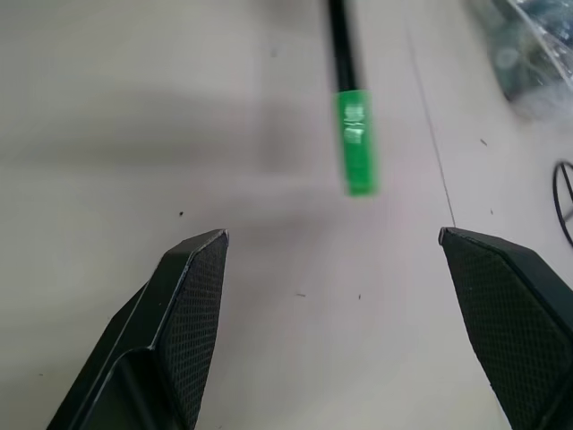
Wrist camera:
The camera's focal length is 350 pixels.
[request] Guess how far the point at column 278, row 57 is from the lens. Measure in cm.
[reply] 22.3 cm
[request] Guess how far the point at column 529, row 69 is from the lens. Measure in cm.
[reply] 44.9 cm
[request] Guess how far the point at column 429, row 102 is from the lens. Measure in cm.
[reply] 34.2 cm
